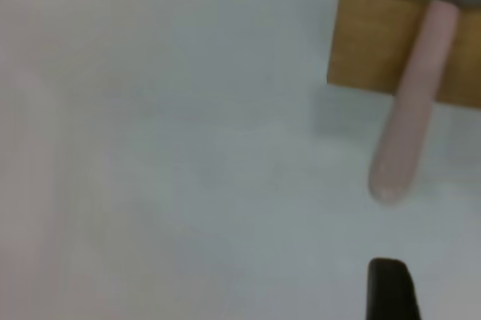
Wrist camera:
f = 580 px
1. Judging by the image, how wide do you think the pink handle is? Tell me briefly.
Somewhere near 0.01 m.
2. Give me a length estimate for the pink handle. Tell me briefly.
0.07 m or so.
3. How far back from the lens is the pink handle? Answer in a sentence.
I'd estimate 0.19 m.
